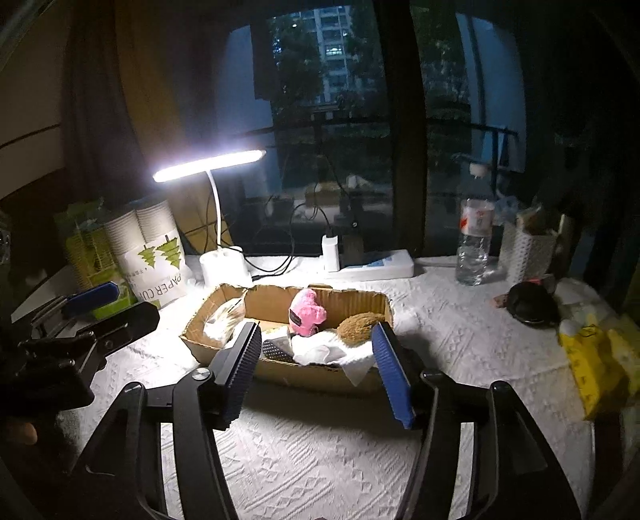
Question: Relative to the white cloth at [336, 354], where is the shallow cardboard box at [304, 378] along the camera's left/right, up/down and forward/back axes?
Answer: 32 mm left, 41 mm down, 29 mm forward.

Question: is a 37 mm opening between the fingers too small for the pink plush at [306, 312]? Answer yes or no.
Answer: Yes.

